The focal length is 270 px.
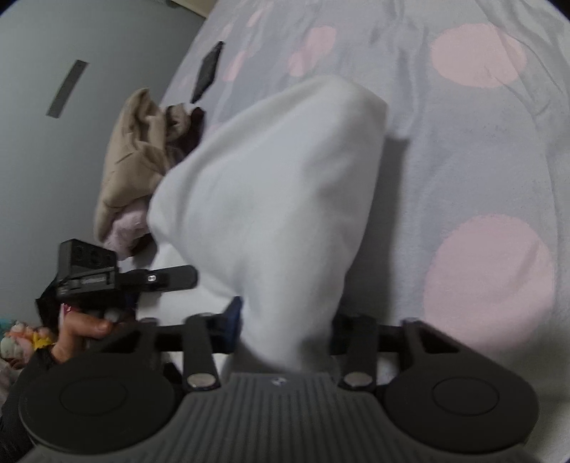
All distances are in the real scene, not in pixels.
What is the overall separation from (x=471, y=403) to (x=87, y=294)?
287 mm

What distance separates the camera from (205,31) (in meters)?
0.686

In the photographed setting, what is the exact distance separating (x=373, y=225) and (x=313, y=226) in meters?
0.065

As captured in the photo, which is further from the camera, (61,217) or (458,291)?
(61,217)

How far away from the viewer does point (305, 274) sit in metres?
0.099

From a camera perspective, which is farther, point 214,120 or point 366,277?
point 214,120

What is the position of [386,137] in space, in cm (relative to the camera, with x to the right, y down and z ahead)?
(6.5, -6.8, 15.5)

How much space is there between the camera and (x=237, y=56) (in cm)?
37.0

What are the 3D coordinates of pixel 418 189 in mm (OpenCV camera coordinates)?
(74, -30, 134)

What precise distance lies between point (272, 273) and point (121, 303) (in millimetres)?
227

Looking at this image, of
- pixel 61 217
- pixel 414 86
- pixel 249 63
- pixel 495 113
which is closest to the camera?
pixel 495 113

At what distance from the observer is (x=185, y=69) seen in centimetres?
67.1

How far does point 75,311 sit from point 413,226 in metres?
0.337

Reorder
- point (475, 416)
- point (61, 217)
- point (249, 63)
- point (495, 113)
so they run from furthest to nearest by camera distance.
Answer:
point (61, 217)
point (249, 63)
point (495, 113)
point (475, 416)

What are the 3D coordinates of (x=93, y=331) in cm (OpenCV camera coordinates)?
(-20.5, 9.6, 21.9)

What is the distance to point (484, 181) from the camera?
10.7 cm

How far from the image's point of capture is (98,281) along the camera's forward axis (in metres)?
0.201

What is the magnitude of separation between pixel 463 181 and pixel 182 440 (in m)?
0.154

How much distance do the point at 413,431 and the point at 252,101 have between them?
32.8 cm

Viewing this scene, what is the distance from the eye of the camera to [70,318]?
0.722ft

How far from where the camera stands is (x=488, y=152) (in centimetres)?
10.6

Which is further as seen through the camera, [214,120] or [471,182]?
[214,120]

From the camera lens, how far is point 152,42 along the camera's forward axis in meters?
1.246
